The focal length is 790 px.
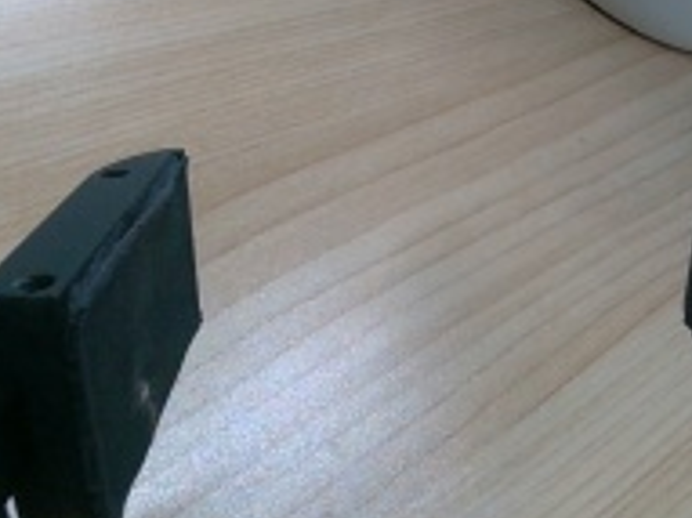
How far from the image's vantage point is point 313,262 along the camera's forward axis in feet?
0.570

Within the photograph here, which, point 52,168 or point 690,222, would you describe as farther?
point 690,222

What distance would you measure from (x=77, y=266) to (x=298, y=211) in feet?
0.356

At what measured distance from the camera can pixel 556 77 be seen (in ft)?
0.739

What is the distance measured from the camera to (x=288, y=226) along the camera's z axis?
0.178 metres

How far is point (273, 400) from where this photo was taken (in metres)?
0.155

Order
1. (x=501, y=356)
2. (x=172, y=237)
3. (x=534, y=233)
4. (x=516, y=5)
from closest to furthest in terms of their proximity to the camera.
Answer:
(x=172, y=237) → (x=501, y=356) → (x=534, y=233) → (x=516, y=5)

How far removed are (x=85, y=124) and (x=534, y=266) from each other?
4.31 inches

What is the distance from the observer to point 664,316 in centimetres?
18.3

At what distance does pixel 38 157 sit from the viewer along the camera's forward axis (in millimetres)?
176

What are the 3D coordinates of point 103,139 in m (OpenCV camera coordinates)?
(-0.055, -0.028, 0.182)

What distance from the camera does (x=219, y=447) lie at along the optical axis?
14.8 cm

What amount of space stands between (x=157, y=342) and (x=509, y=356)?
0.316 feet

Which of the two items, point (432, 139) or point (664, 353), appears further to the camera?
point (432, 139)

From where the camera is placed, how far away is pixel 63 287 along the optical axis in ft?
0.230

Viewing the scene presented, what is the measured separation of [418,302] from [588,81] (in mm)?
100

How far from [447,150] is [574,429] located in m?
0.077

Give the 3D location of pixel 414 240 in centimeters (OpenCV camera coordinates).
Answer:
(1.6, -0.4, 18.2)

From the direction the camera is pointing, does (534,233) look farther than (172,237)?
Yes

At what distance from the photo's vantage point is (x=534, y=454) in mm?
158

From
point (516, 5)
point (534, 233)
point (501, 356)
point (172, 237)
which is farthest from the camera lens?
point (516, 5)

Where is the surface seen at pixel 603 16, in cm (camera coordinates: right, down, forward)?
(8.4, -7.9, 24.8)

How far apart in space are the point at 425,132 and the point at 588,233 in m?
0.049
